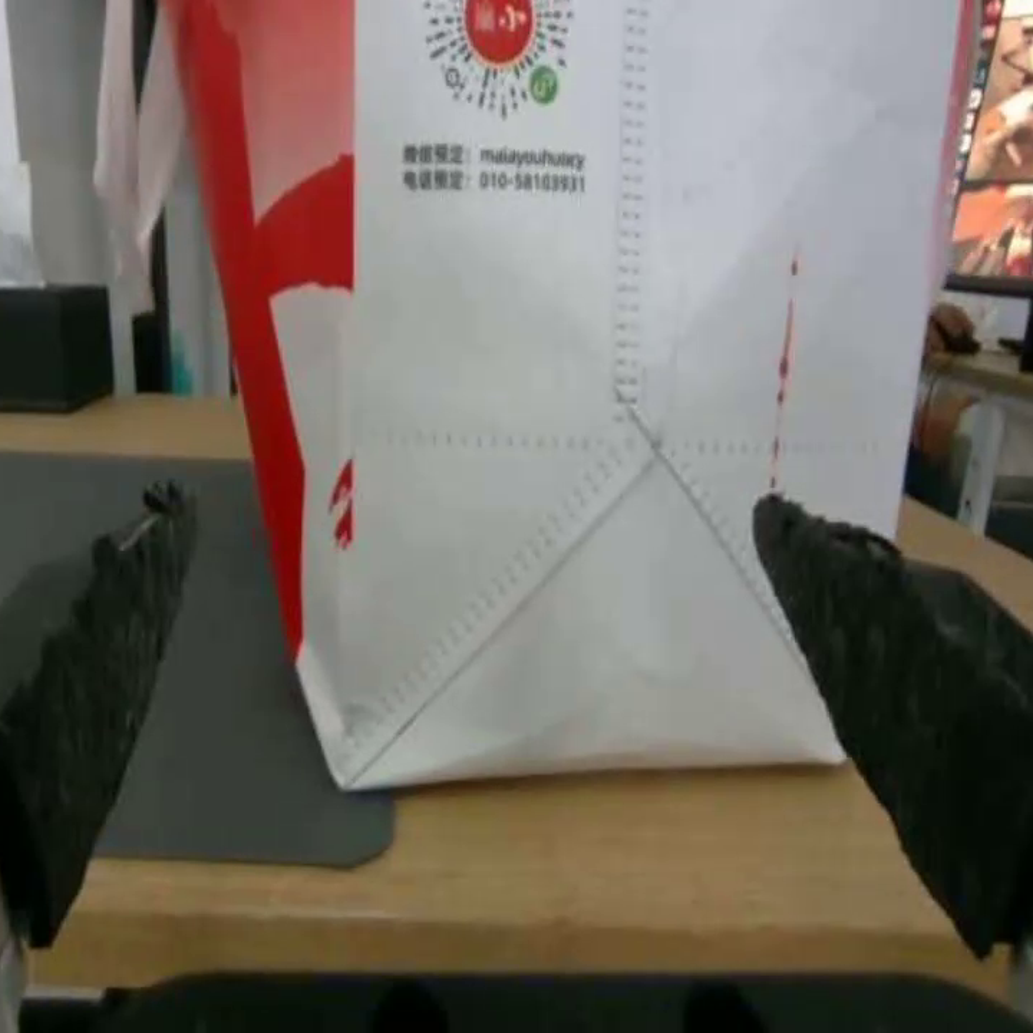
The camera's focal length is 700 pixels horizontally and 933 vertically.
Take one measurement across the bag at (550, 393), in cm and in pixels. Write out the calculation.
True size ≈ 23.0 cm
Edges: (241, 393), (914, 393)
Apparent size = 914 - 241 = 673 px
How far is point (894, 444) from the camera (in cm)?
23.1
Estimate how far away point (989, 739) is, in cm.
7.8
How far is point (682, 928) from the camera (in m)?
0.196
